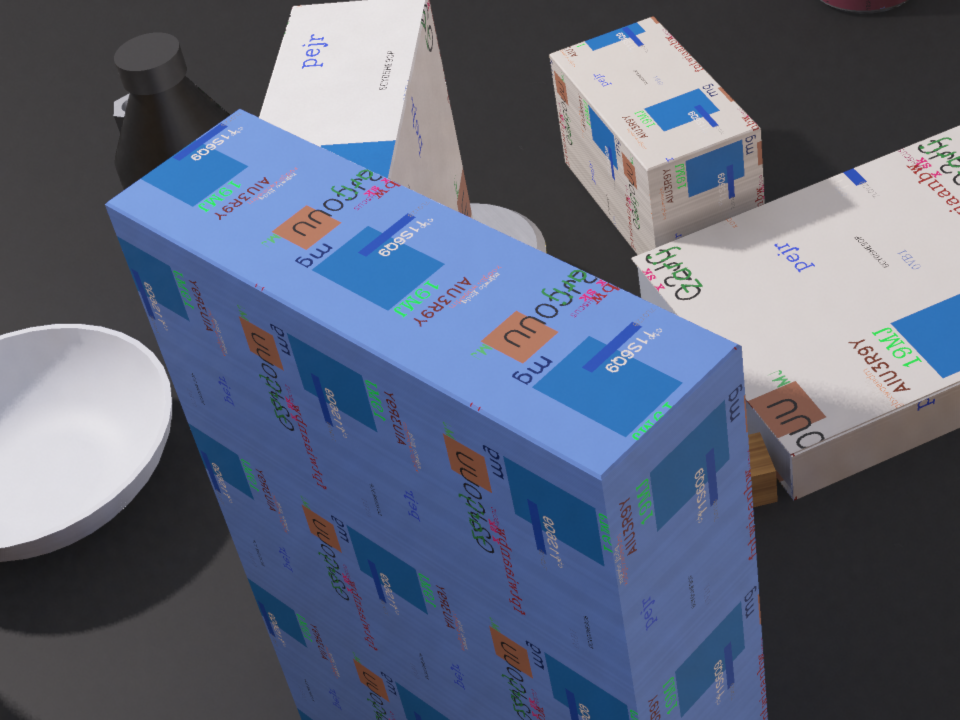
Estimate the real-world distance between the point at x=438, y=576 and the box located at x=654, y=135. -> 38.5 centimeters
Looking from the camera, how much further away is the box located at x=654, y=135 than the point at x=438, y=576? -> 32.9 centimeters
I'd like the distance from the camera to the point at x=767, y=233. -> 86.6 centimeters
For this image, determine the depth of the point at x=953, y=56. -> 99.5 centimeters
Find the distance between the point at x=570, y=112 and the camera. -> 93.1 centimeters
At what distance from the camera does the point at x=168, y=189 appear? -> 54.0 centimeters
